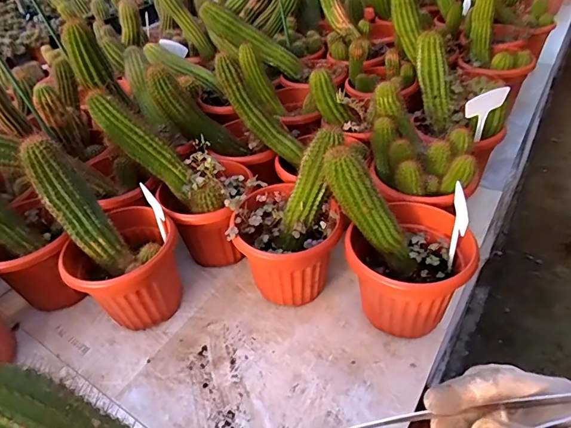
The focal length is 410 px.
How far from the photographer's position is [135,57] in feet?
3.448

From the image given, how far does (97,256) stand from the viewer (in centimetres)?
68.7

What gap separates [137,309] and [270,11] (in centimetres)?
114.4

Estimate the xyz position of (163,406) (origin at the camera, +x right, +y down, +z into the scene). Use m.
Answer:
(-0.188, 0.295, 0.625)

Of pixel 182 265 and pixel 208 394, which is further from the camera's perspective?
pixel 182 265

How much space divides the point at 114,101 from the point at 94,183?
0.171m

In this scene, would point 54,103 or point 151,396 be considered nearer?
point 151,396

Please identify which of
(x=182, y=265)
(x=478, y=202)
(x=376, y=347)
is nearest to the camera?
(x=376, y=347)

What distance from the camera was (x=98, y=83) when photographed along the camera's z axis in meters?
0.852

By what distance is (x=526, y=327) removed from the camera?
1.201 m

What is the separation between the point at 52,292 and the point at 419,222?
2.220 ft

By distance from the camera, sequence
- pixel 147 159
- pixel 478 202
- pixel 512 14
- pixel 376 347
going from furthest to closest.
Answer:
pixel 512 14, pixel 478 202, pixel 147 159, pixel 376 347

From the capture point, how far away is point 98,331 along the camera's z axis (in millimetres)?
745

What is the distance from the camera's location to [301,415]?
0.594m

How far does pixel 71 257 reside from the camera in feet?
2.343

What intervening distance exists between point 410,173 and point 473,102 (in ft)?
0.587

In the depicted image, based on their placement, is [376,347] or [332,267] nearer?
[376,347]

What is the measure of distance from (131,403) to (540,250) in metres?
1.343

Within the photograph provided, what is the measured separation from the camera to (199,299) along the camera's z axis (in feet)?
2.545

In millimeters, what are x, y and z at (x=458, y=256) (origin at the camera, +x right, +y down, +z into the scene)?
(272, 66, 641)

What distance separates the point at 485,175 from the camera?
3.249 ft

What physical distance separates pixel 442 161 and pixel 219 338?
1.634 feet

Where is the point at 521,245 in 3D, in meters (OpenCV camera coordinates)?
(0.823, 0.112, 1.421)
